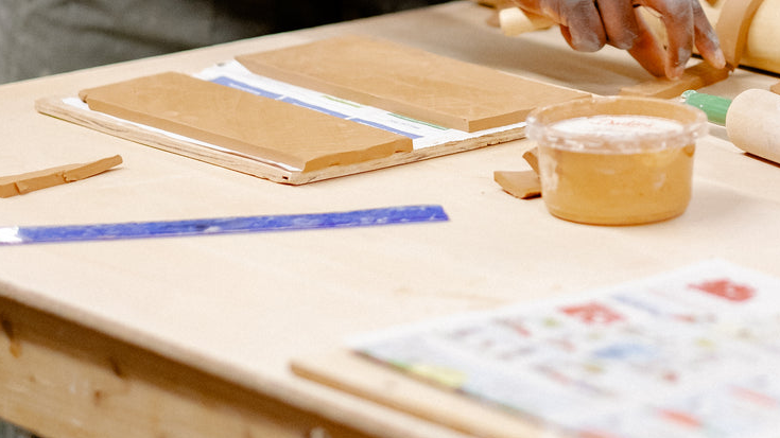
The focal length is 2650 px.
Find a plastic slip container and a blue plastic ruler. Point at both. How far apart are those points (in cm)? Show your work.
Plastic slip container: pixel (614, 158), depth ≈ 153.2 cm
Blue plastic ruler: pixel (190, 224), depth ≈ 155.1 cm
Difference in the image plane ≈ 25.2 cm
Depth difference = 155.1 − 153.2 = 1.9 cm
Straight-line distance = √(difference in the image plane² + depth difference²) = √(25.2² + 1.9²) = 25.3 cm
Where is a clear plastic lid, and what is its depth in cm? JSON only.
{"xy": [614, 124], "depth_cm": 158.6}
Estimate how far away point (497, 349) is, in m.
1.359
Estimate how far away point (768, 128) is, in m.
1.652
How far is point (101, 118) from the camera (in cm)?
174.0
